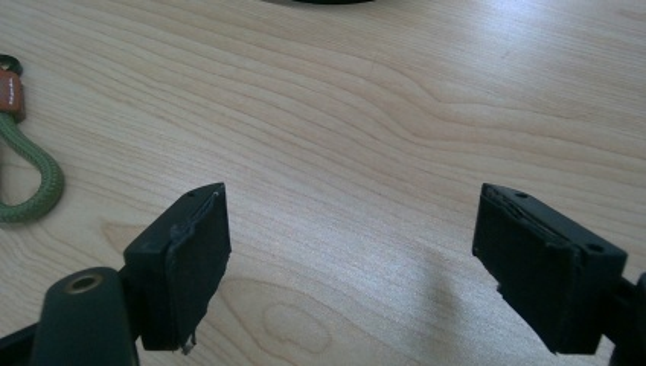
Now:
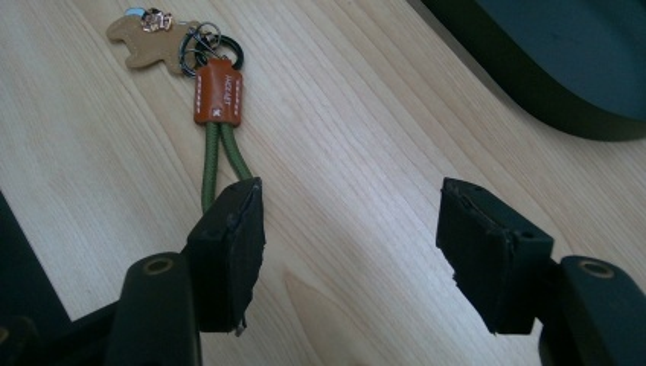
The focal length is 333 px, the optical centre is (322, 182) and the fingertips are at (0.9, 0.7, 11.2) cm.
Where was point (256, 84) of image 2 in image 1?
[40, 80]
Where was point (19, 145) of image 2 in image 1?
out of view
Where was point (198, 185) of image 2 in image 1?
out of view
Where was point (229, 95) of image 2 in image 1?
[4, 92]
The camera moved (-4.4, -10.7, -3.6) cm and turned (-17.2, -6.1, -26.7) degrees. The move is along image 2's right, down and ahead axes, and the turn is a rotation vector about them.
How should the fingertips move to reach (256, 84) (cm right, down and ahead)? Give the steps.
Match in image 1: (40, 80)
Lens distortion: small
With the camera's turn undone = (40, 80) rotated by (17.2, 6.1, 26.7) degrees = (151, -160)
Shift in y = -160 − 84 = -244 px
Pixels from centre = -160 − 182 = -342 px
Depth = (focal length × move down − pixels from centre × move ahead) ÷ shift = (333 × (-10.7) − (-342) × (-3.6)) ÷ (-244) = (-3563.1 − 1231.2) ÷ (-244) = -4794.3 ÷ (-244) = 19.6 cm
Right of the camera = (x − centre x) × depth ÷ focal length = (256 − 322) × 19.6 ÷ 333 = -3.9 cm
Down from the camera = (y − centre y) × depth ÷ focal length = (84 − 182) × 19.6 ÷ 333 = -5.8 cm
Offset = (right, down, depth) − fingertips = (-3.9, -5.8, 19.6) − (0.9, 0.7, 11.2) = (-4.8, -6.5, 8.4) cm
Between the fingers? no
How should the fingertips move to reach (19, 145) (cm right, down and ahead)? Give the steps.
Match in image 1: out of view, so can't triangulate
Estimated depth ≈ 18.5 cm
Right of the camera ≈ -17.1 cm
Down from the camera ≈ -2.1 cm
Offset = (right, down, depth) − fingertips = (-17.1, -2.1, 18.5) − (0.9, 0.7, 11.2) = (-18.0, -2.8, 7.3) cm
Between the fingers? no
